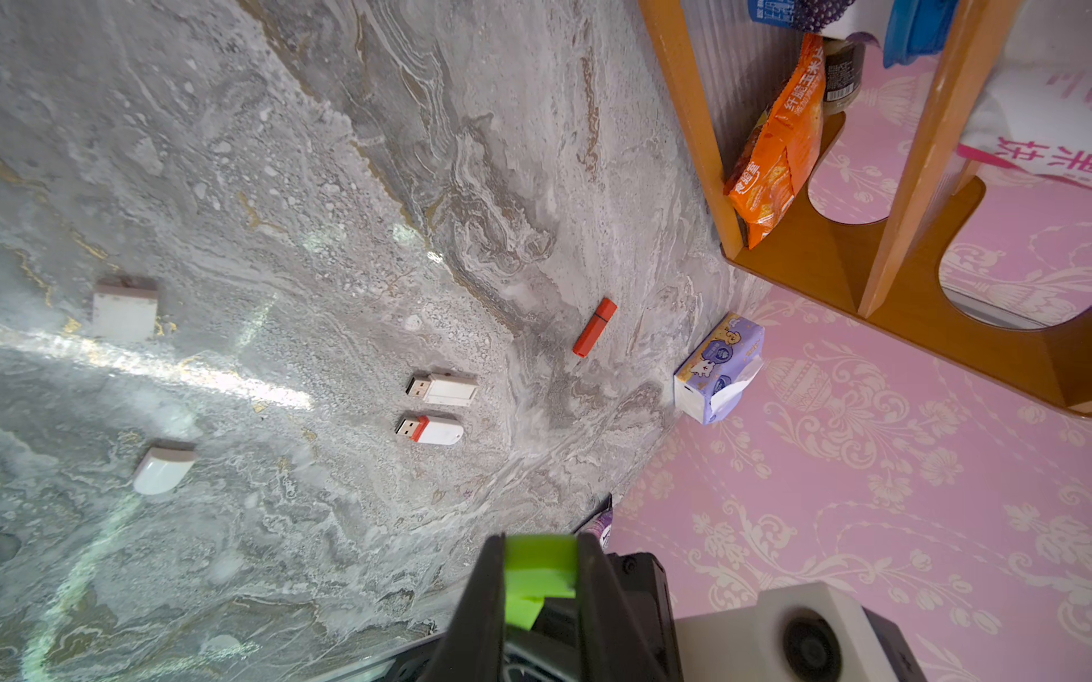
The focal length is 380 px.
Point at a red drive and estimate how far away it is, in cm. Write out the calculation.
Location: (604, 311)
Opposite edges: (577, 355), (611, 301)
Span in the image = √((611 − 577)² + (355 − 301)²) = 64 px
Physical span ≈ 5.5 cm
Distance = focal length × physical span ÷ span in the image = 380 × 5.5 ÷ 64 = 32.7 cm
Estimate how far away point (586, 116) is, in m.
0.239
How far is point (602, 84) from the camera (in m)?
0.236
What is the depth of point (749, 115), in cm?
32.9
